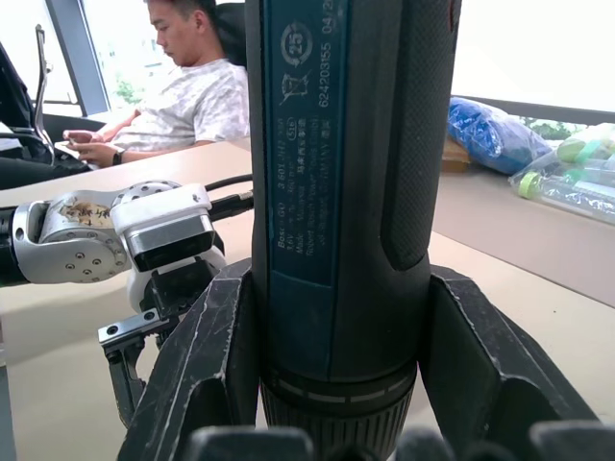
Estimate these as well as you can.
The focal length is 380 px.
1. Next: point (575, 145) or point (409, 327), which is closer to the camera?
point (409, 327)
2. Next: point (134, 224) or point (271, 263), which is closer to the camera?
point (271, 263)
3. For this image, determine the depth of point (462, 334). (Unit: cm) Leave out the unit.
6.6
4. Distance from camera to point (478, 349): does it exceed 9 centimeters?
nope
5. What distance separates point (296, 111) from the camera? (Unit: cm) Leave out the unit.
6.1
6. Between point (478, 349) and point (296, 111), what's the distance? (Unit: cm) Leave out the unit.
4.9
